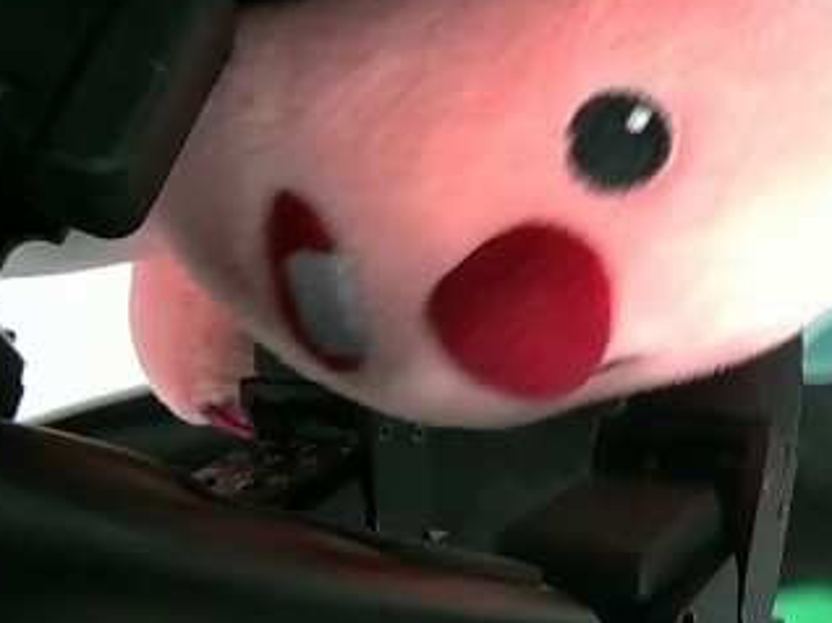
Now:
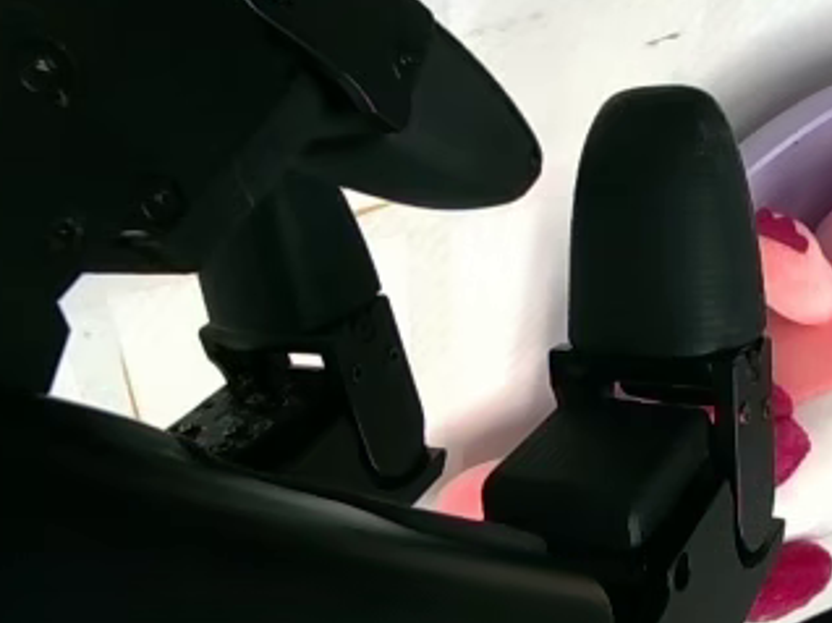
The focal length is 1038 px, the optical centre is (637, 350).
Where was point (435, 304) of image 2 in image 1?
out of view
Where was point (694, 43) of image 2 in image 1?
out of view
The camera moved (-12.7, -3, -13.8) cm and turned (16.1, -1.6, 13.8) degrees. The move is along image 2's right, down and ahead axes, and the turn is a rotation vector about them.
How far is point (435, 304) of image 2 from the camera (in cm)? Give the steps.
Same point in image 1: out of view, so can't triangulate
Depth ~ 30.8 cm
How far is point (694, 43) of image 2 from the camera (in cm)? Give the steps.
Same point in image 1: out of view, so can't triangulate
Depth ~ 29.4 cm
